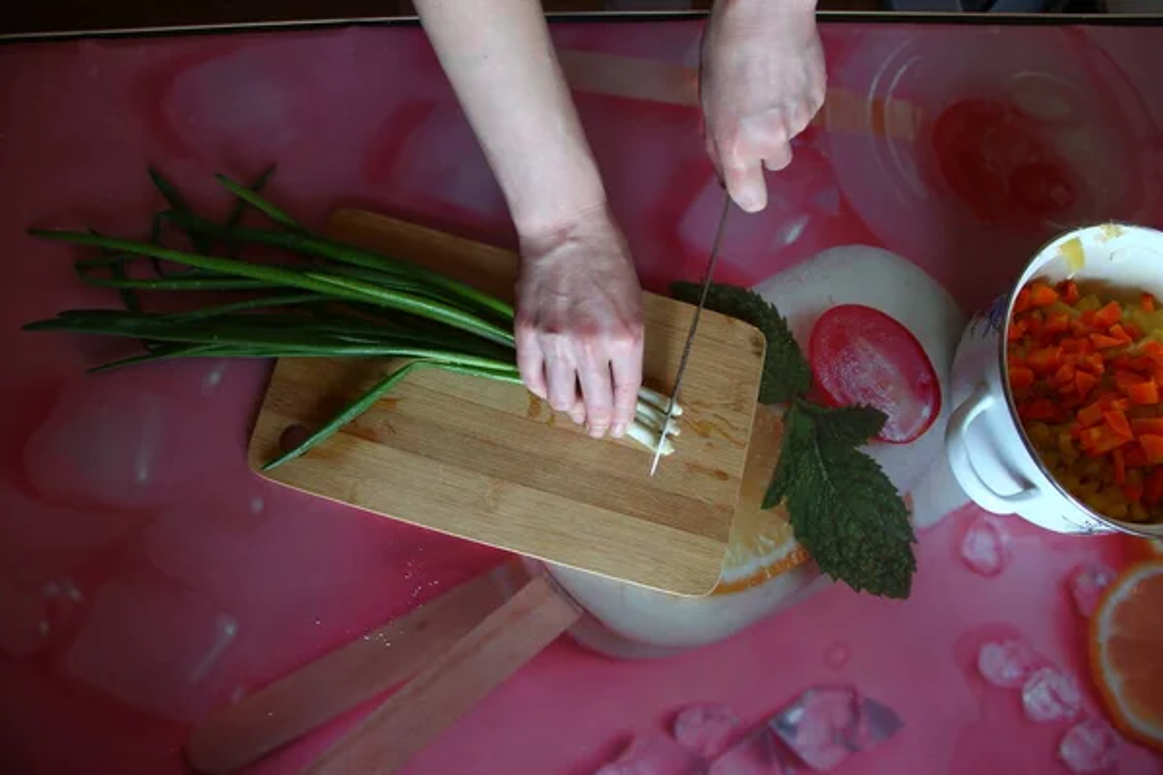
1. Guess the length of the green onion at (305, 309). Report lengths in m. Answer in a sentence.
It measures roughly 0.381 meters.
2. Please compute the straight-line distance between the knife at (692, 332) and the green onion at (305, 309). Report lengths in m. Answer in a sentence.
I'd say 0.228 meters.
